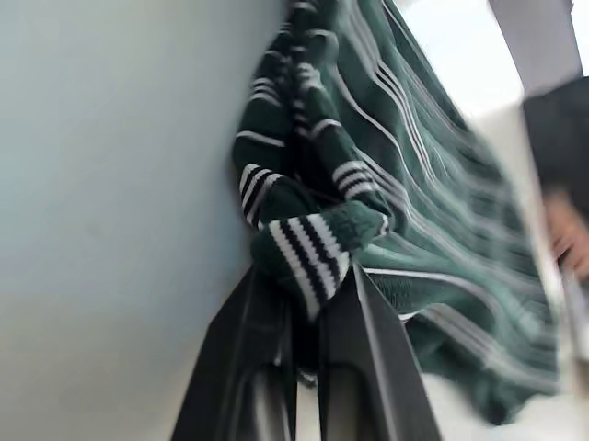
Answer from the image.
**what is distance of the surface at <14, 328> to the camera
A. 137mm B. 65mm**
B

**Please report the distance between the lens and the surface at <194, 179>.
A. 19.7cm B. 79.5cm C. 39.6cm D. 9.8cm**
D

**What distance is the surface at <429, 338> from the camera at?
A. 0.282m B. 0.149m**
B

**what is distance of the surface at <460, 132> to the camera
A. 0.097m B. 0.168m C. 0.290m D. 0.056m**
C

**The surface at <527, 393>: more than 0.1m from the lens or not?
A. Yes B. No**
A

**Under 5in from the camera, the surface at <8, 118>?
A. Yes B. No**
A

